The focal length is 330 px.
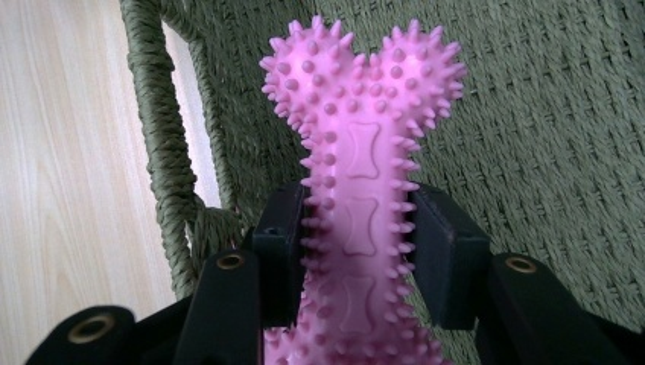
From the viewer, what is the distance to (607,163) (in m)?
0.18

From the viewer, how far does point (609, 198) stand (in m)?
0.18

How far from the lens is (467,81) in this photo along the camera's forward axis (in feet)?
0.66

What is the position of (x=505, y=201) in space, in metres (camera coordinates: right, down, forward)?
(0.107, 0.011, 0.192)

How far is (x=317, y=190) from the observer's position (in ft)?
0.26

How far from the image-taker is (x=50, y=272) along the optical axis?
24.3cm

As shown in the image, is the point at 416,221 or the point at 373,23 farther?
the point at 373,23

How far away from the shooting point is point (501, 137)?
0.20 meters

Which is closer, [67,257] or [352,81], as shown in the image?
[352,81]

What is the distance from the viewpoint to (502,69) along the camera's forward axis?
197 millimetres

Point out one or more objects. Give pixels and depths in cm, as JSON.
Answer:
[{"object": "toy", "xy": [358, 206], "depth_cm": 7.6}]

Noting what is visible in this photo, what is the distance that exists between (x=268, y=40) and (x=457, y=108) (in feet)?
0.42

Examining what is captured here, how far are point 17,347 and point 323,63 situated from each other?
1.036 feet

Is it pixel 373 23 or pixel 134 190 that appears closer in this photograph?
pixel 373 23

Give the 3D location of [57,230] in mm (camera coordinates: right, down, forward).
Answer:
(-197, 36, 244)

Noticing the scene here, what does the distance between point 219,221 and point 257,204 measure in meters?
0.07

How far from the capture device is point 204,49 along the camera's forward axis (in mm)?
160

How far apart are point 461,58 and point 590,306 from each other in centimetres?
15.9
